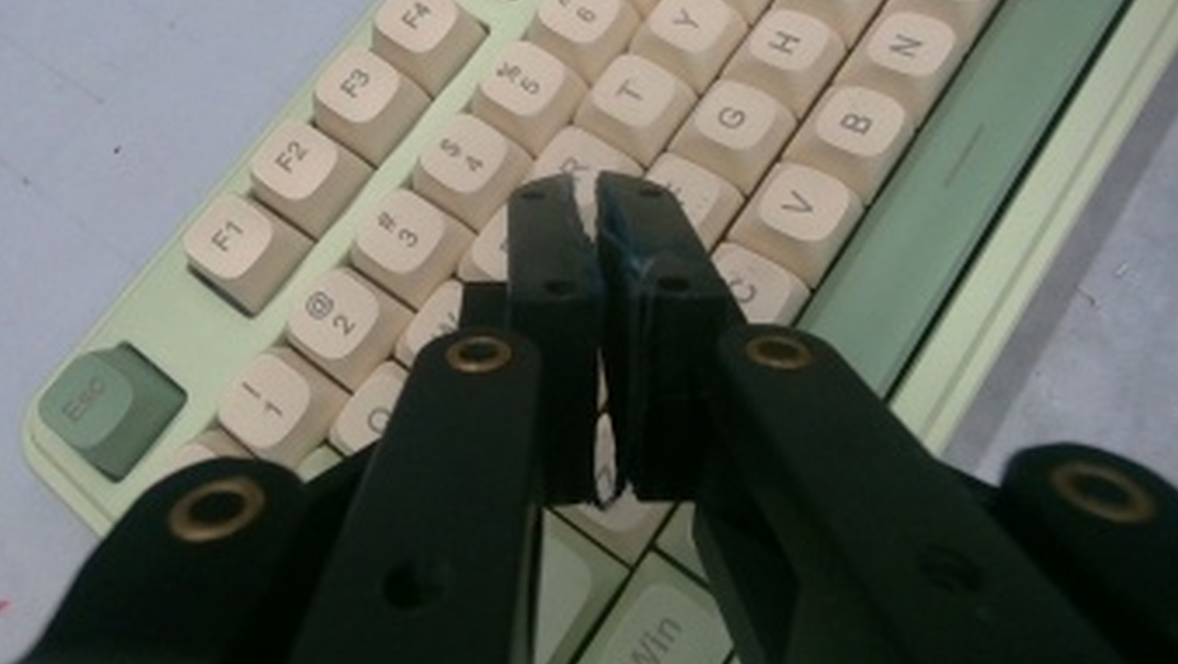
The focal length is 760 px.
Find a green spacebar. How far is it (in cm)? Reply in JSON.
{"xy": [891, 279], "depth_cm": 12.3}
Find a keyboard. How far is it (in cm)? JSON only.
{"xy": [856, 50], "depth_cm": 14.1}
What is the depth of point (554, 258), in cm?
9.3
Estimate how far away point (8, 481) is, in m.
0.174
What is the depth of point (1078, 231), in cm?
14.7
